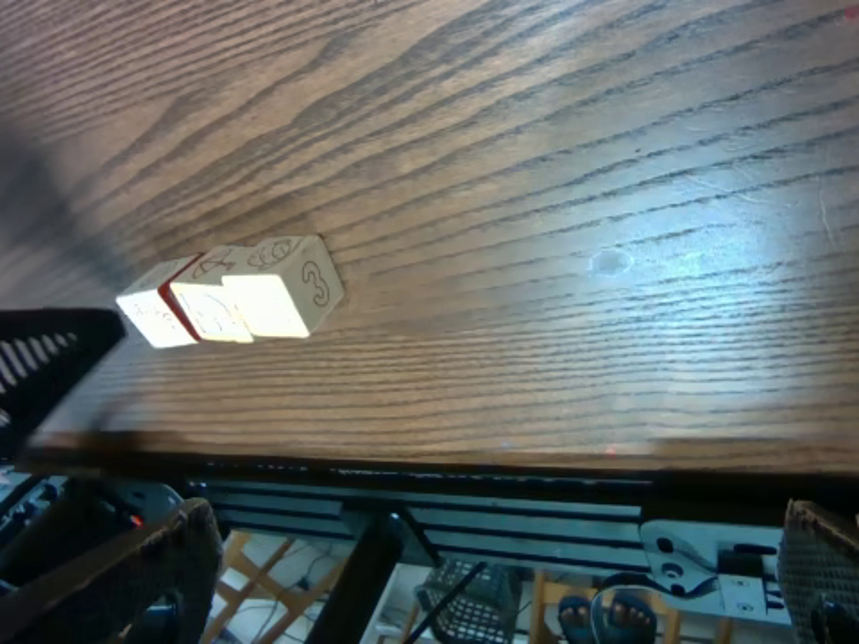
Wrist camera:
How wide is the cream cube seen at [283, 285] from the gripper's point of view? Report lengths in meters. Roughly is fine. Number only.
0.04
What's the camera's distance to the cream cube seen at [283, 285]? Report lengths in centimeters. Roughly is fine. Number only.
22
